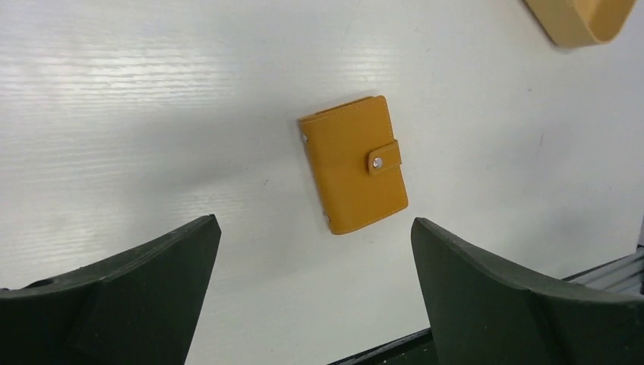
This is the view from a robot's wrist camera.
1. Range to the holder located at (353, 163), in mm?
around 273 mm
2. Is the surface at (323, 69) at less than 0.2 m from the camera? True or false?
false
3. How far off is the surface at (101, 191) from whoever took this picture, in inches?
around 8.5 in
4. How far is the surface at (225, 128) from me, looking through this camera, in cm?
around 24.2 cm
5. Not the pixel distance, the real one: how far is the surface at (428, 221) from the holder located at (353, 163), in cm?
around 14.3 cm
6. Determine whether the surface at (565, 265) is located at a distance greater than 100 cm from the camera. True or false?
false
